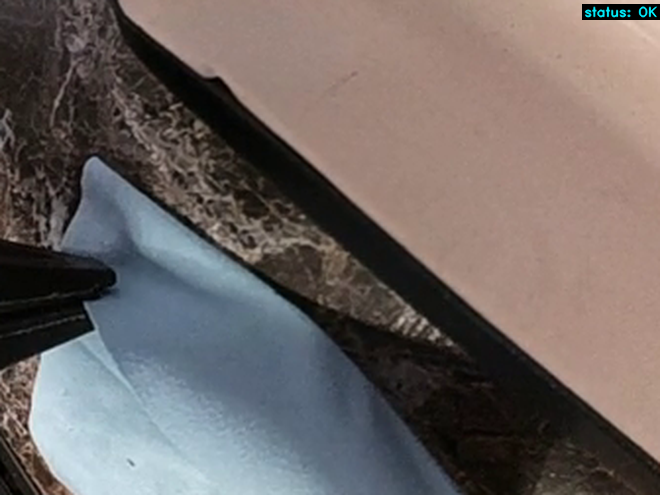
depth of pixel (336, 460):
0.109 metres
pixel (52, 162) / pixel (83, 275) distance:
0.051 metres
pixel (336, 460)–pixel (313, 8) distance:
0.076 metres
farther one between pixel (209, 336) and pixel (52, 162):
pixel (52, 162)
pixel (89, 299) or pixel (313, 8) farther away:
pixel (89, 299)
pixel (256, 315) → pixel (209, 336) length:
0.012 metres
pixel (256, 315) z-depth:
0.138 metres
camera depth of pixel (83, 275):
0.145 metres
